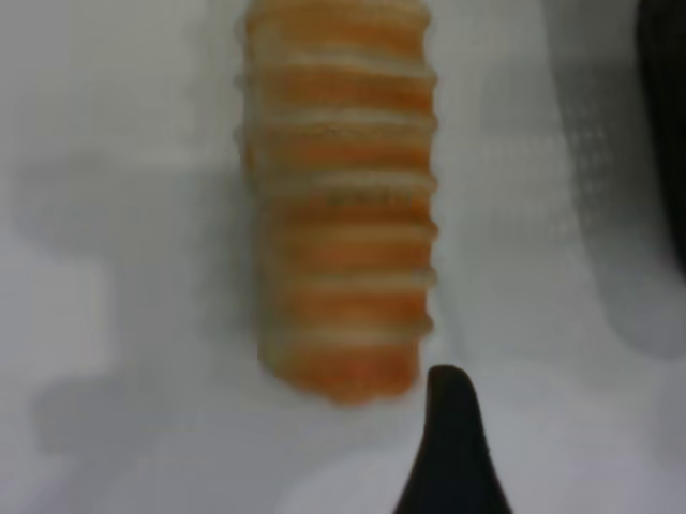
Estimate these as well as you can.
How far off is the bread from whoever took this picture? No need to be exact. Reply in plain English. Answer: 207 mm, roughly.
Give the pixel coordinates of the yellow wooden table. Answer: I can't spot any yellow wooden table.
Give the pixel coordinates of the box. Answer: I'd need a view that shows the box, and this one doesn't.
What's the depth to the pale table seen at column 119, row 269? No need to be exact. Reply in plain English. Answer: About 227 mm from the camera.
